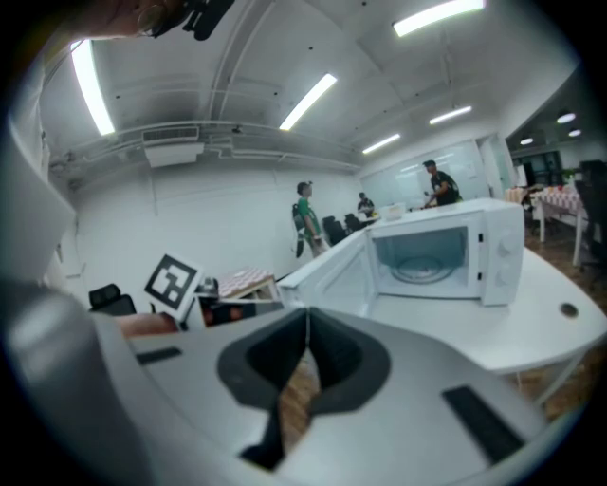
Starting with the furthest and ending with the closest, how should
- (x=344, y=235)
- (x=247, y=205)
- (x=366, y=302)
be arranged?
(x=344, y=235)
(x=247, y=205)
(x=366, y=302)

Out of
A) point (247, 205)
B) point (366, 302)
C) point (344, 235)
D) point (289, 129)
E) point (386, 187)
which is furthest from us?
point (386, 187)

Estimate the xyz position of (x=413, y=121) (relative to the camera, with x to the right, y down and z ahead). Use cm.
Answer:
(354.1, -386.7, 326.7)

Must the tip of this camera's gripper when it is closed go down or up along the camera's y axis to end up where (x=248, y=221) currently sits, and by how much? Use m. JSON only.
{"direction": "up", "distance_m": 0.388}

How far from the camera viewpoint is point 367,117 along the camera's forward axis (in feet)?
11.25

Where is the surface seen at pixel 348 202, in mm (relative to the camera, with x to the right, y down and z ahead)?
(1532, -1291, 5136)

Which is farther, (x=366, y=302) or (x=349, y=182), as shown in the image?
(x=349, y=182)

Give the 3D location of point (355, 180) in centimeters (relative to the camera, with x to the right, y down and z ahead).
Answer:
(203.1, -240.5, 568.5)

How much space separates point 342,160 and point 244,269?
4997 mm

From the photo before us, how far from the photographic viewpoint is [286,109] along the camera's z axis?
2.57 metres

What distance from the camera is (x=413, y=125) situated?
3.39m

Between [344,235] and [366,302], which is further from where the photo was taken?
[344,235]

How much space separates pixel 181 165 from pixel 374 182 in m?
6.14

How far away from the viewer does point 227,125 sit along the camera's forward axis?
2.22m

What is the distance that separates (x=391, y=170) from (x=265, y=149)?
175.41 inches

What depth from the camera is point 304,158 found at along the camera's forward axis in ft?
11.84

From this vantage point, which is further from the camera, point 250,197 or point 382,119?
point 382,119

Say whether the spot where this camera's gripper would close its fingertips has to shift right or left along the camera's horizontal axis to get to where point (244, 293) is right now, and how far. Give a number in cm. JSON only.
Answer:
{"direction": "left", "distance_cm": 50.7}

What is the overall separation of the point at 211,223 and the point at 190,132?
65.35 inches

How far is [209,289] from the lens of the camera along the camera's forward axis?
15.6cm

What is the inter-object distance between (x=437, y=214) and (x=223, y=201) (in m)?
3.20

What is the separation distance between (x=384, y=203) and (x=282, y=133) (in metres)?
4.37

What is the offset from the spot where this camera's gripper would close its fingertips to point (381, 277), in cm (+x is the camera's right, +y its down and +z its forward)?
(28.7, 10.0, 38.6)

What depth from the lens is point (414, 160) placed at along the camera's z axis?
3846 millimetres

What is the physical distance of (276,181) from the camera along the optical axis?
345.3 centimetres

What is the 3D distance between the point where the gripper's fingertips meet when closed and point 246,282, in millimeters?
1233

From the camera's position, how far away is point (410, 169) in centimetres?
407.1
